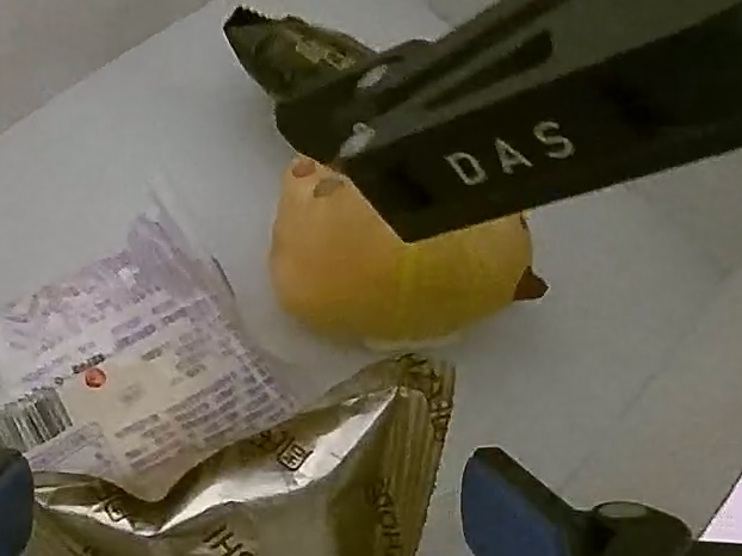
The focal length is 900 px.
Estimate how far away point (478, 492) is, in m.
0.128
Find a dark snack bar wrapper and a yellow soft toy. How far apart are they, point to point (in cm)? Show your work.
Dark snack bar wrapper: pixel (295, 48), depth ≈ 26.3 cm
Yellow soft toy: pixel (378, 269), depth ≈ 23.1 cm
Difference in the image plane ≈ 6.8 cm
Depth difference = 26.3 - 23.1 = 3.2 cm
Distance = sqrt(difference in the image plane^2 + depth difference^2) = sqrt(6.8^2 + 3.2^2) = 7.5 cm
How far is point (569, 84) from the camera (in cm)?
11.4
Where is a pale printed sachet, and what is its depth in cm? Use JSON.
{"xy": [116, 340], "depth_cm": 21.1}
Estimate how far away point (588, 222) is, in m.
0.294
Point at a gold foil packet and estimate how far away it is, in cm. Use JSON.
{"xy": [259, 555], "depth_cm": 18.3}
